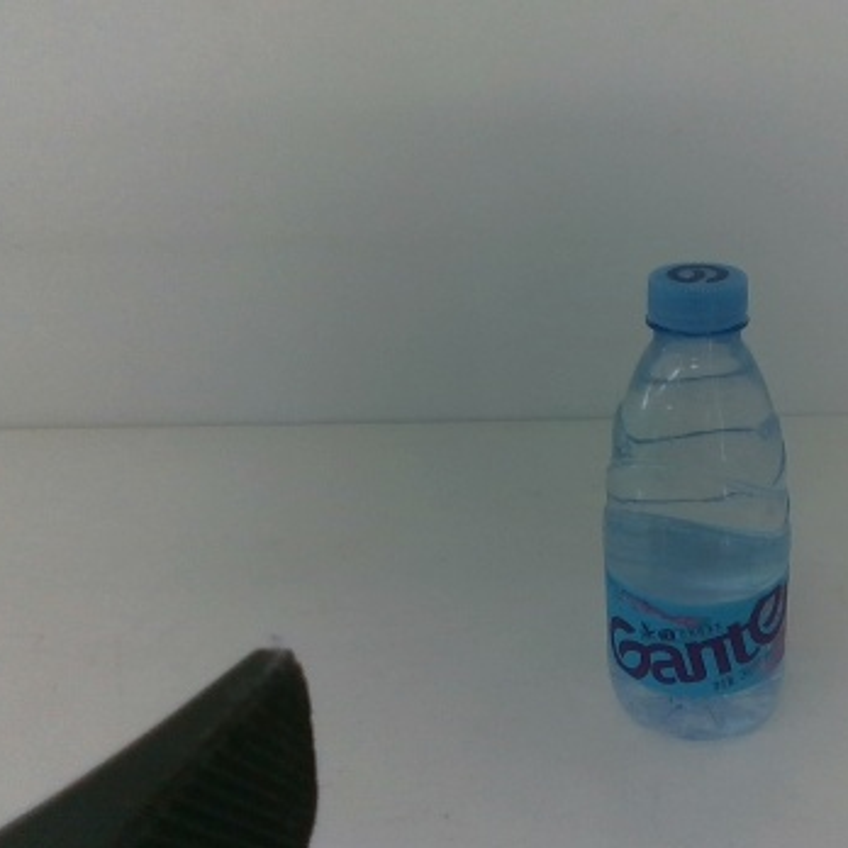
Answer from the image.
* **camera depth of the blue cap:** 33.7 cm.
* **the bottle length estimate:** 16.3 cm.
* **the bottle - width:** 6.1 cm.
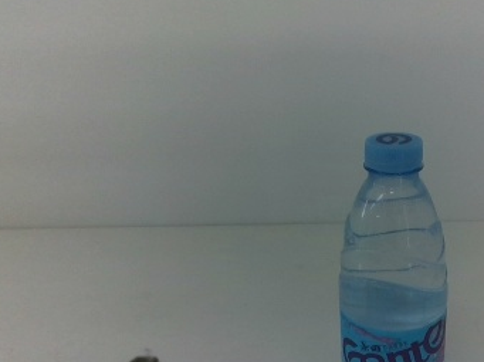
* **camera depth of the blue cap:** 33.7 cm.
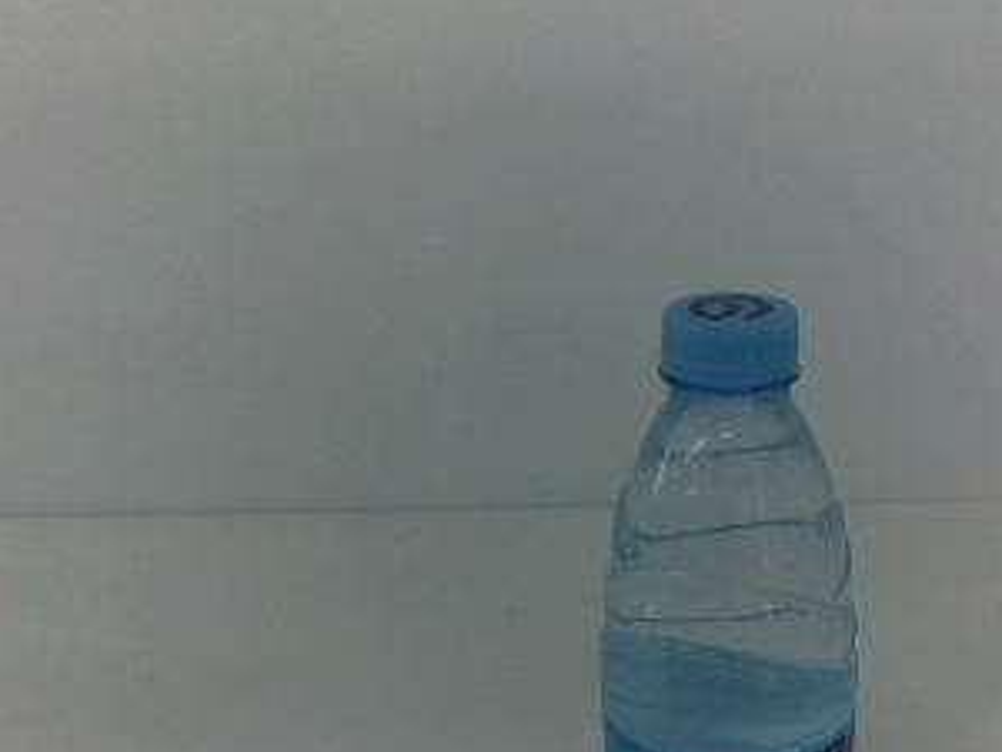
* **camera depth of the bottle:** 35.2 cm.
